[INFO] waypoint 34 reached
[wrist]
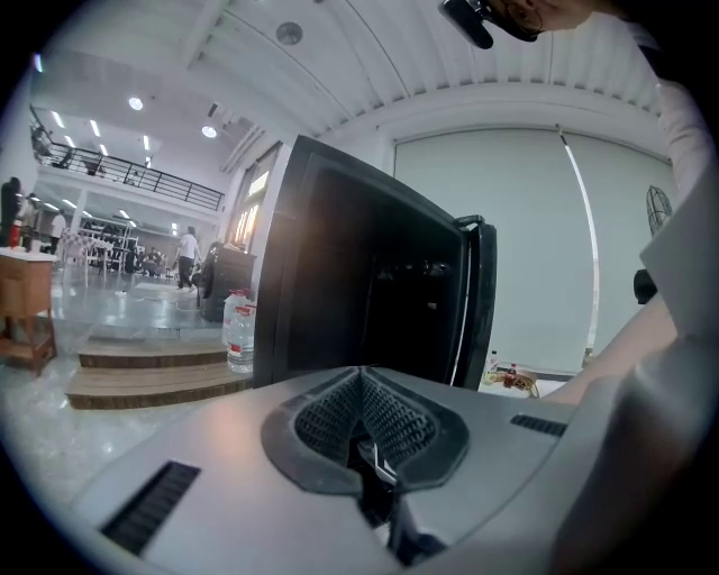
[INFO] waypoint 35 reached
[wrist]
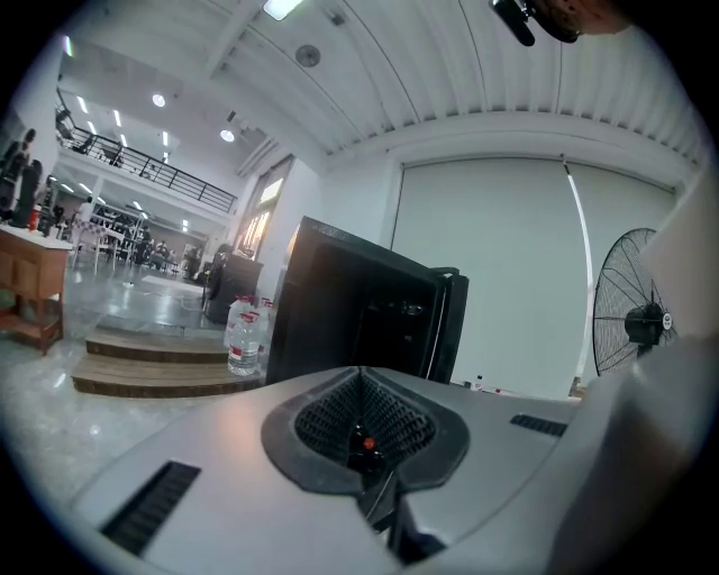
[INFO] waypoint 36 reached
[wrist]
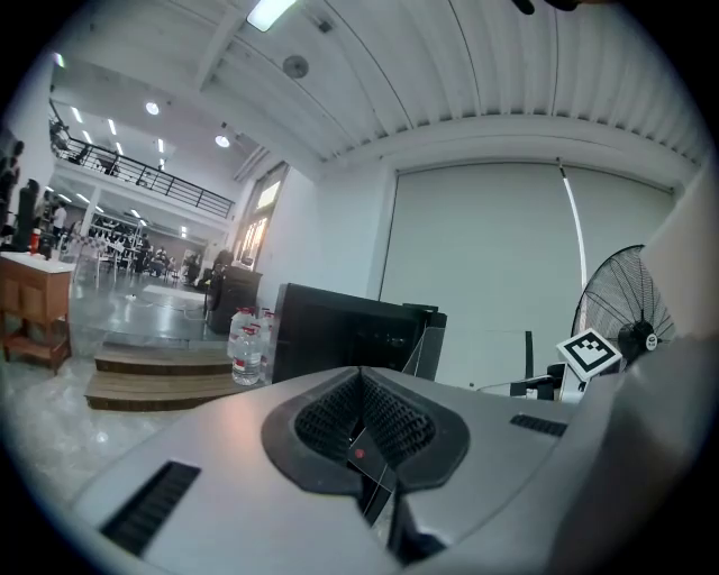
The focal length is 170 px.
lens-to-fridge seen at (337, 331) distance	37.1 centimetres
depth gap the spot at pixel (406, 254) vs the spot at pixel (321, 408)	159.5 centimetres
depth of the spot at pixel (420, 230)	162.8 centimetres
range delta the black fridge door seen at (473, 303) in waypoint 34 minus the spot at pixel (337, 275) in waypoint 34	-21.1 centimetres
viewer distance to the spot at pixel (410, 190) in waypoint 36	177.6 centimetres
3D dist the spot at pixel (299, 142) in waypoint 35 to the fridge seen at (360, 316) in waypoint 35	257.5 centimetres
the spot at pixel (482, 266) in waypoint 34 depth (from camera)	30.2 centimetres
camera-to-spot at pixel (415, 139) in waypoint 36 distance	150.3 centimetres
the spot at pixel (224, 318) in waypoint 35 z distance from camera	177.1 centimetres
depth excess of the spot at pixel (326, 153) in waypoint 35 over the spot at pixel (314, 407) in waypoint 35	219.8 centimetres
